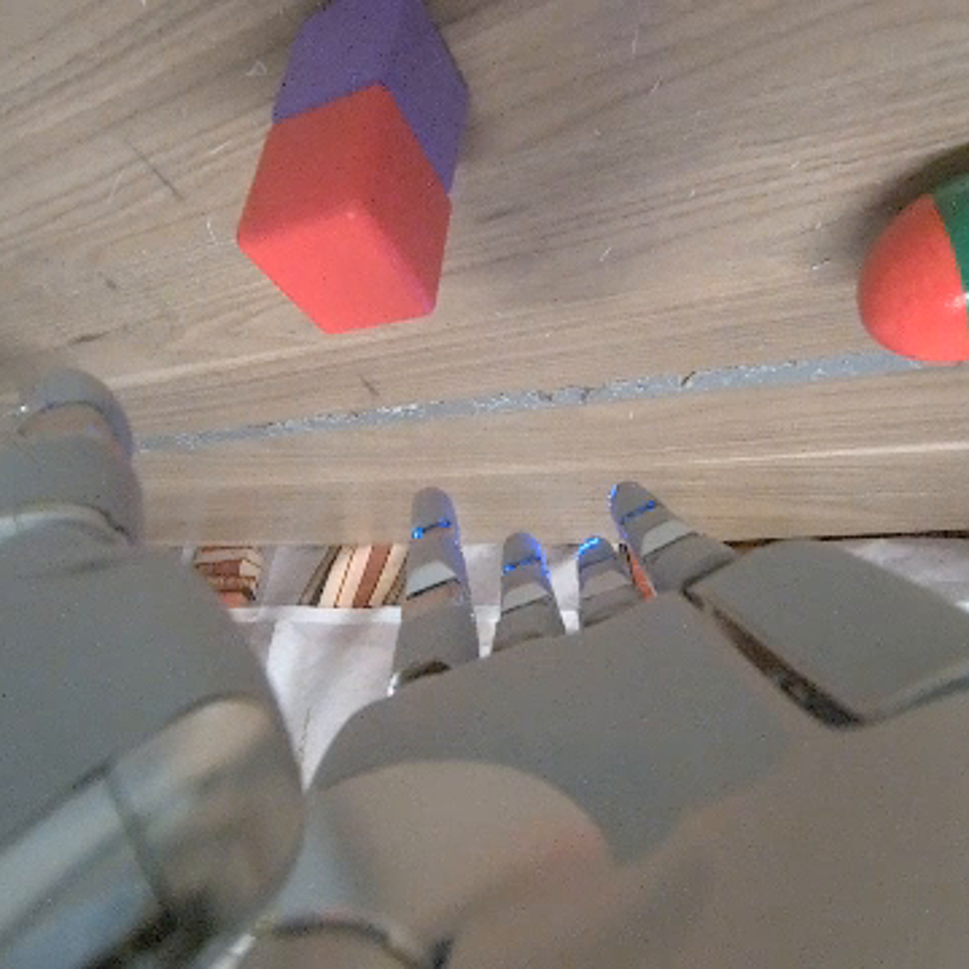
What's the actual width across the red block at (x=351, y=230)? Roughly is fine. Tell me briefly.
The physical width of the red block at (x=351, y=230) comes out to 0.05 m.
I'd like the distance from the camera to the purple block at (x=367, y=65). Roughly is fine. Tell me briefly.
The purple block at (x=367, y=65) has a depth from the camera of 0.16 m.
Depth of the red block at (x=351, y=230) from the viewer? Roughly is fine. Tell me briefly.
The depth of the red block at (x=351, y=230) is 0.15 m.
